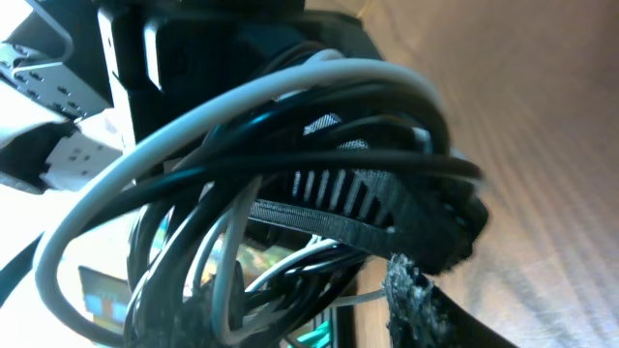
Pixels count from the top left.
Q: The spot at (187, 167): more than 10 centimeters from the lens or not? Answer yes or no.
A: No
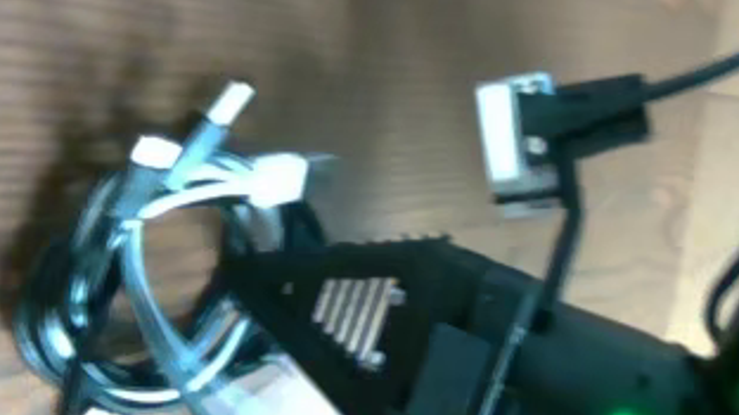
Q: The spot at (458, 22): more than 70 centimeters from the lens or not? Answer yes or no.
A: No
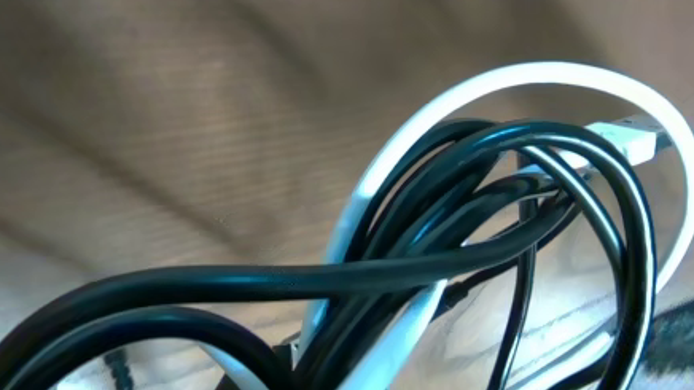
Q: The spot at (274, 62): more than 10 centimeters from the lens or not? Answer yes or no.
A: Yes
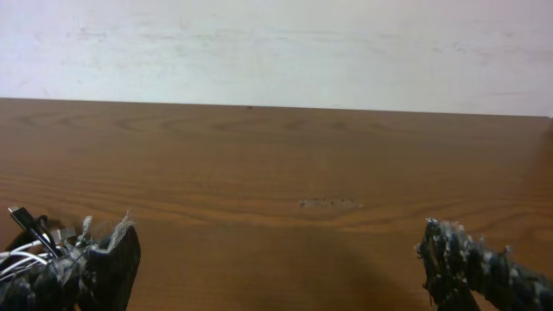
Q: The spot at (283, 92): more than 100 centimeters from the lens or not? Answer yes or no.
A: No
